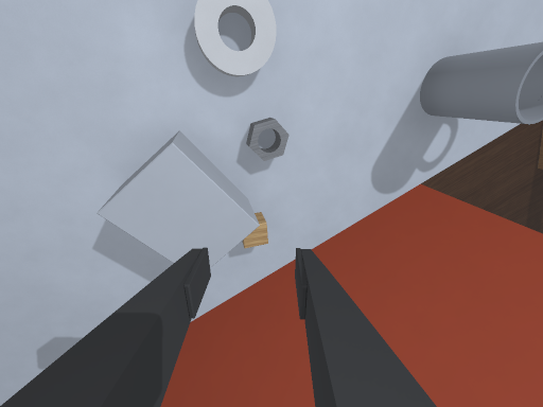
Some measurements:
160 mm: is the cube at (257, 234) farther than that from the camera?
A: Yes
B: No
A: Yes

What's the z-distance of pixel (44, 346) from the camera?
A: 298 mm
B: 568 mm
A: 298 mm

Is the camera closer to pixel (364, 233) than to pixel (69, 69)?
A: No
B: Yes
A: No

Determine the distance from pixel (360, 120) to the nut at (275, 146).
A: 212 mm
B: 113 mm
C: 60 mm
B: 113 mm

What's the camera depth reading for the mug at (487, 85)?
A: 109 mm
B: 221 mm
B: 221 mm

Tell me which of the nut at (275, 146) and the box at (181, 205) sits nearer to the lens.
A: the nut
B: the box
B: the box

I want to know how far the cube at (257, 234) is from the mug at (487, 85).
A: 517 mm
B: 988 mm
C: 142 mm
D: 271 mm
D: 271 mm

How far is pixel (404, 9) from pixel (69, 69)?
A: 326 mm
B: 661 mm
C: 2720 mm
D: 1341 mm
A: 326 mm

